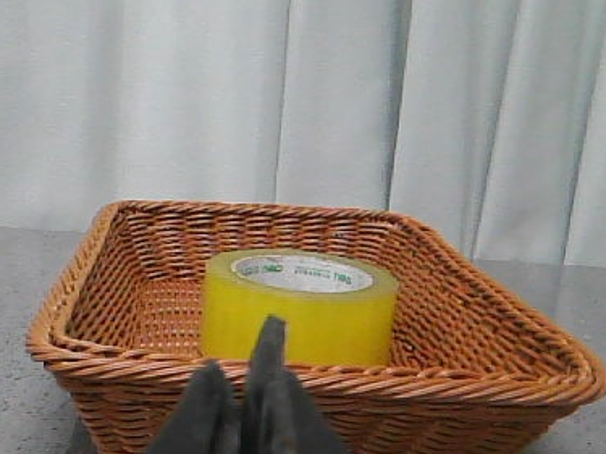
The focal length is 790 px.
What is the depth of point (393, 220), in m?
0.62
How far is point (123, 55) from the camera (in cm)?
75.5
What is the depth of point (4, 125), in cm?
76.4
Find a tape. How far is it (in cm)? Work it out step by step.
Location: (335, 301)
Opposite edges: (204, 300), (393, 313)
Size in the image = √((393 − 204)² + (313 − 300)²) = 189 px
Actual size ≈ 10.3 cm
Distance from the camera = focal length × actual size / size in the image = 790 × 10.3 / 189 = 43.1 cm
